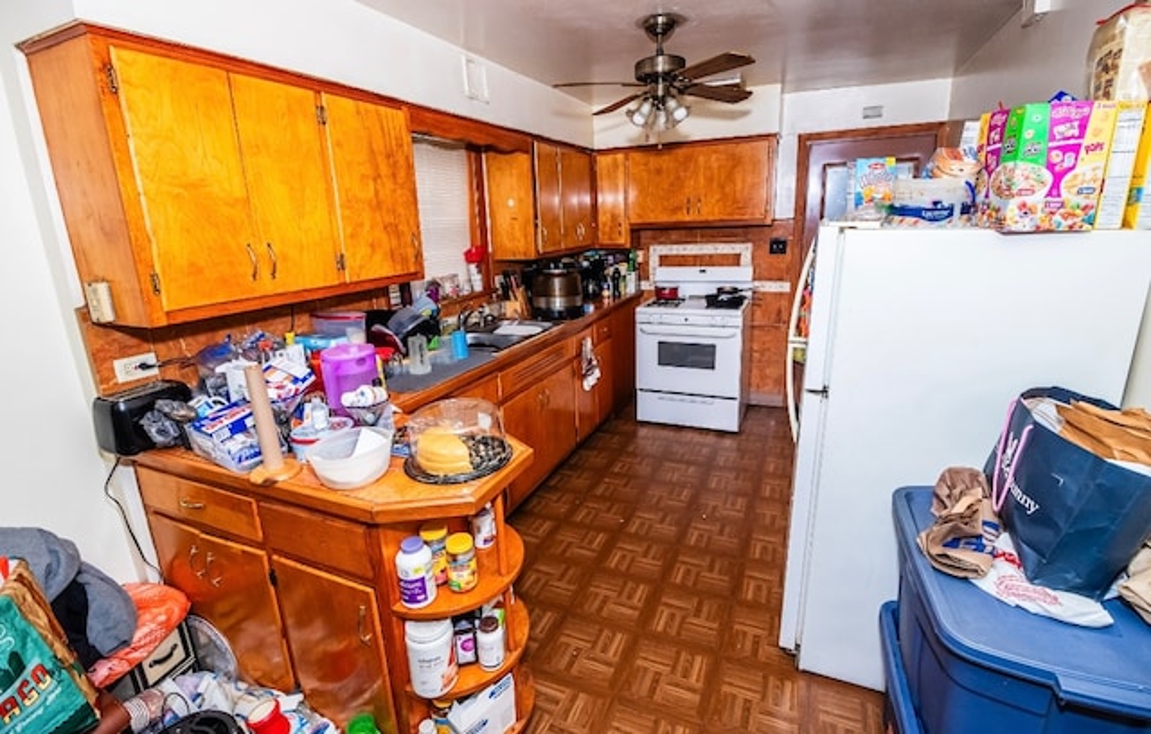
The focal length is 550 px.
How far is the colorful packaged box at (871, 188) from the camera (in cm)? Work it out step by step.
Opposite edges: (874, 157), (874, 220)
True size ≈ 20.2 cm
Size in pixels = 220 - 157 = 63 px
Distance = focal length × true size / size in pixels = 550 × 20.2 / 63 = 176.3 cm
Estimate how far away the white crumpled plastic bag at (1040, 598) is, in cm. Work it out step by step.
Opposite edges: (994, 541), (1109, 626)
True size ≈ 29.9 cm
Size in pixels = √((1109 - 994)² + (626 - 541)²) = 143 px
Distance = focal length × true size / size in pixels = 550 × 29.9 / 143 = 115.0 cm
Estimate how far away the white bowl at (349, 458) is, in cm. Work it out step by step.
Opposite edges: (306, 456), (391, 456)
True size ≈ 21.8 cm
Size in pixels = 391 - 306 = 85 px
Distance = focal length × true size / size in pixels = 550 × 21.8 / 85 = 141.1 cm
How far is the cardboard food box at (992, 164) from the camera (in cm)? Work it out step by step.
Opposite edges: (1000, 106), (983, 226)
True size ≈ 32.9 cm
Size in pixels = √((1000 - 983)² + (226 - 106)²) = 121 px
Distance = focal length × true size / size in pixels = 550 × 32.9 / 121 = 149.5 cm
